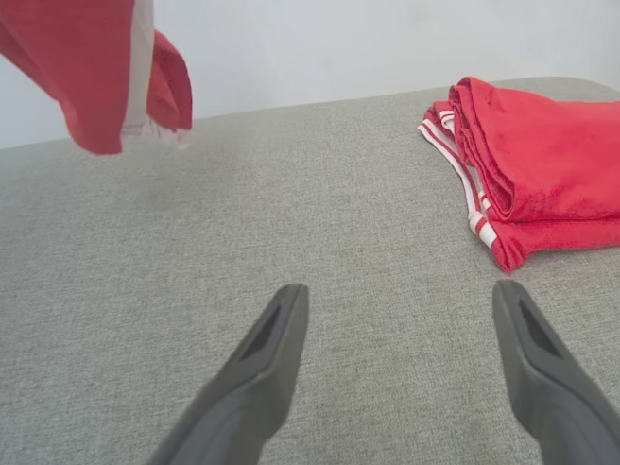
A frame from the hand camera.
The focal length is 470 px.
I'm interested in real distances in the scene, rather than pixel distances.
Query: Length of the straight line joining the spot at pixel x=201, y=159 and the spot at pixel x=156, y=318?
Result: 0.165 m
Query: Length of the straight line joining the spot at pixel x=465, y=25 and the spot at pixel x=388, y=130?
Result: 0.312 m
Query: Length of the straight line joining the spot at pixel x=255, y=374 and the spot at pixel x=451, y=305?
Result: 0.151 m
